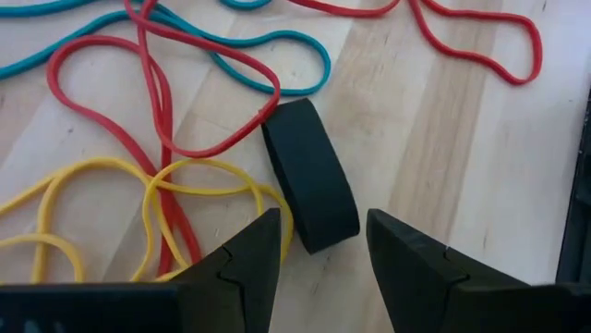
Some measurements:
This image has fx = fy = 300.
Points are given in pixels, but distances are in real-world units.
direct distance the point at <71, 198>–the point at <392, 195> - 12.1 cm
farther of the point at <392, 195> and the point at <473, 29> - the point at <473, 29>
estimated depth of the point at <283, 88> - 12.3 cm
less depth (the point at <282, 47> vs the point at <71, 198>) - the point at <71, 198>
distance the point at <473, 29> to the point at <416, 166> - 8.2 cm
